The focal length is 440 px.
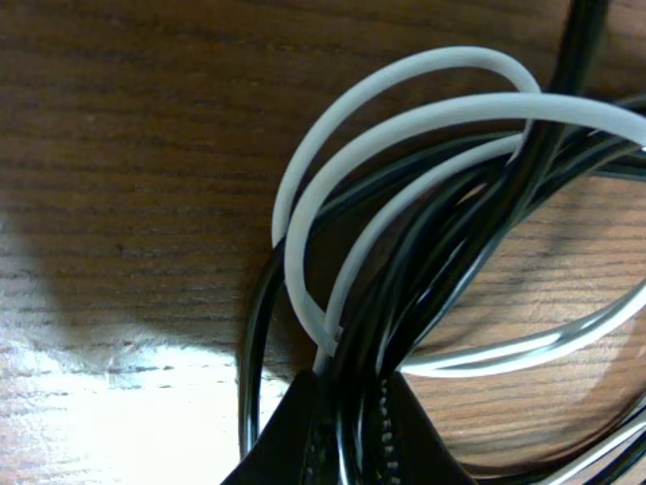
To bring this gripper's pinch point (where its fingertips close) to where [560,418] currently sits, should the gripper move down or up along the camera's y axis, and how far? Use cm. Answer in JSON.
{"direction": "down", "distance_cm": 2.1}

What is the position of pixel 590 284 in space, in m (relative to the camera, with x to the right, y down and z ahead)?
(0.070, 0.011, 0.109)

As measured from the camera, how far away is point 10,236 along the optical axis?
74 millimetres

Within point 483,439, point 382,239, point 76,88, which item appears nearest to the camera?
point 76,88

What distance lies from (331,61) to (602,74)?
5.7cm

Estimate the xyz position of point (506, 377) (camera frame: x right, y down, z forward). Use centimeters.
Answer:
(5.1, 3.7, 11.7)

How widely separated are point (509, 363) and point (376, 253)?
49 mm

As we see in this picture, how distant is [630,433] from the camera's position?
0.132m

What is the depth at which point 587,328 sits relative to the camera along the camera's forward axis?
0.358 feet

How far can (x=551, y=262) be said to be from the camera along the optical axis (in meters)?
0.103

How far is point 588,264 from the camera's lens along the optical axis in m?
0.106

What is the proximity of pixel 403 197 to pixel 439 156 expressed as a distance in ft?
0.034

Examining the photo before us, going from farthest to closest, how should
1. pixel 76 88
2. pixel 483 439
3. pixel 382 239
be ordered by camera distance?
pixel 483 439 > pixel 382 239 > pixel 76 88

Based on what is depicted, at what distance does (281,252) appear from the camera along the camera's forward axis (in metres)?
0.083

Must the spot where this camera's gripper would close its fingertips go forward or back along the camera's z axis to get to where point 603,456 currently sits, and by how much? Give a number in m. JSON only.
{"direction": "forward", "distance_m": 0.040}

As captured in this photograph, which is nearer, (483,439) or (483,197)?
(483,197)

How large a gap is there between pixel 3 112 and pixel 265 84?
0.038 m

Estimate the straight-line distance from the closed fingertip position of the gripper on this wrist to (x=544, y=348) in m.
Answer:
0.054

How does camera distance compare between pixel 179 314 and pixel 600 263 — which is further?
pixel 600 263

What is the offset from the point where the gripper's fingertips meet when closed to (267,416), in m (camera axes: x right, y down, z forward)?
(-0.019, 0.006, 0.007)

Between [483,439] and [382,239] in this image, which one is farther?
[483,439]

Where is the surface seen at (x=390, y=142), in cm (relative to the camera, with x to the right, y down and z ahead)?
(1.2, -1.8, 7.7)

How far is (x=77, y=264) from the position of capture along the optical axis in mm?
78

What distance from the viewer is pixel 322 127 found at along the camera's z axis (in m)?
0.077

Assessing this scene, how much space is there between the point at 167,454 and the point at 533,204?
0.097m

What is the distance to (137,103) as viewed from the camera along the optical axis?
2.74 inches

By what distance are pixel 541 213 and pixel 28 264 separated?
0.334 ft
